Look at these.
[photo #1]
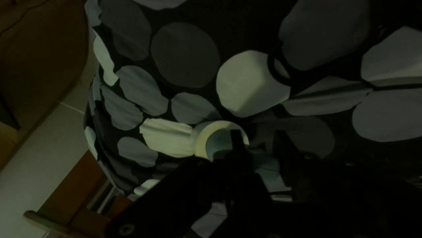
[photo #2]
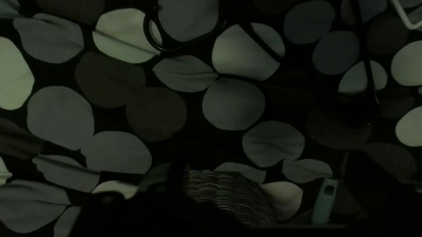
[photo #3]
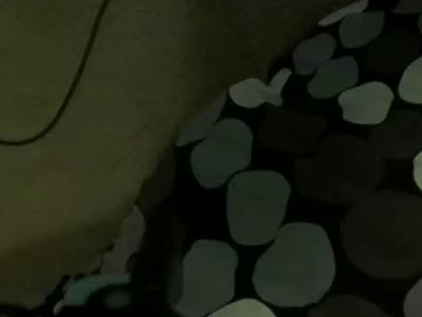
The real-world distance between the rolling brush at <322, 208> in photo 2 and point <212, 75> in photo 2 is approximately 25.9 cm.
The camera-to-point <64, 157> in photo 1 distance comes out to 161.1 cm.
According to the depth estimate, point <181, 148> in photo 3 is 75.7 cm from the camera.
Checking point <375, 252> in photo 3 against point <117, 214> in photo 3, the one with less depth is point <375, 252> in photo 3.
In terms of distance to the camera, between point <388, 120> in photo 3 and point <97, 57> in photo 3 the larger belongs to point <97, 57> in photo 3.
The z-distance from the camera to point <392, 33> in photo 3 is 63.5 cm.
